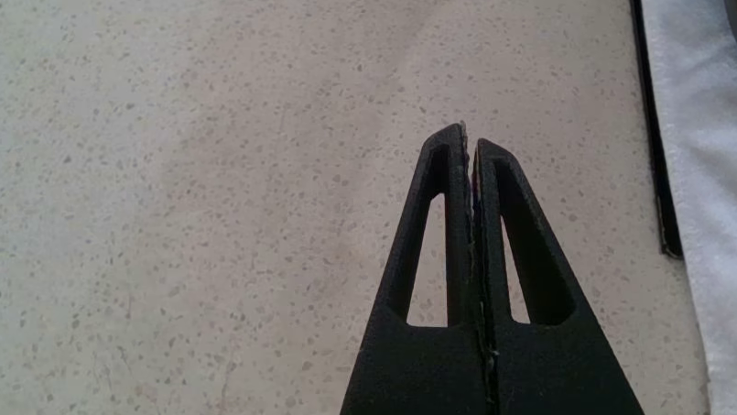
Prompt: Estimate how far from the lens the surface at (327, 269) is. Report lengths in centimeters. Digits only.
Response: 30.5

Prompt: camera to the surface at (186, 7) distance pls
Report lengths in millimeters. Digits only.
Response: 385

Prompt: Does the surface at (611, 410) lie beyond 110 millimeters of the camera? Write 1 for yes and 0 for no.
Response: 0

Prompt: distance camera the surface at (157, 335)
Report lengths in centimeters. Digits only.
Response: 29.3

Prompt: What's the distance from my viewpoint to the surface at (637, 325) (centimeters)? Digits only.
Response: 29.0

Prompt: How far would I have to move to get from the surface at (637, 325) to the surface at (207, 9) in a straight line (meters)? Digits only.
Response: 0.314

